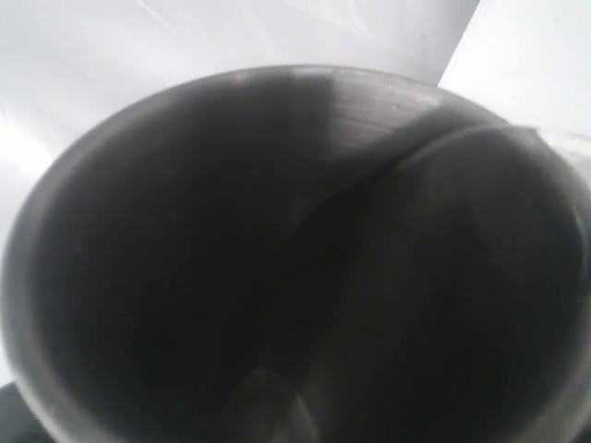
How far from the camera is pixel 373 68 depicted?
55.2 centimetres

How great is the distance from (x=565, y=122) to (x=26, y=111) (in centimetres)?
50.5

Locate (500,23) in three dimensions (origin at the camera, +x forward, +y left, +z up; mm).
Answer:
(509, -230, 197)

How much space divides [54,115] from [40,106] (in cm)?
1.6

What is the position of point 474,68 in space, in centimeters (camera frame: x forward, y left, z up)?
(52.8, -20.8, 15.3)

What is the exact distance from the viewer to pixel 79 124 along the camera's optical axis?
48.7 centimetres

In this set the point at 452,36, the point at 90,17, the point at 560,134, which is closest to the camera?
the point at 560,134

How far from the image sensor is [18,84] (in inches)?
17.95

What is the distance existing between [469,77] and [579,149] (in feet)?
0.658

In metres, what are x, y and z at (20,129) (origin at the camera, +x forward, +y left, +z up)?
(0.472, 0.281, 0.074)

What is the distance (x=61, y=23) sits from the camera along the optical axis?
1.467 ft

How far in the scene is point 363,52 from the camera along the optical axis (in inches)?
21.30

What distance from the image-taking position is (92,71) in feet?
1.544

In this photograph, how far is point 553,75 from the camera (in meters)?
0.412

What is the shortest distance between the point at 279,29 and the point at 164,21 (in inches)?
4.81

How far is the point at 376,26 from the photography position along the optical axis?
0.533 m

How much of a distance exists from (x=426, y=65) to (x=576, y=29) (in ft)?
0.609

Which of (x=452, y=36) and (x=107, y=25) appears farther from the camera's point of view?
(x=452, y=36)

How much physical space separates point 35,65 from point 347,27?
0.332 metres

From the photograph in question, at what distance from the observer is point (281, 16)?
502 millimetres

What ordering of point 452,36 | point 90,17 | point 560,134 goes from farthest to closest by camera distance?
point 452,36
point 90,17
point 560,134

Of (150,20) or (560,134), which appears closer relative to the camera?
(560,134)

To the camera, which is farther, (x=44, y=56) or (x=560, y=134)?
(x=44, y=56)
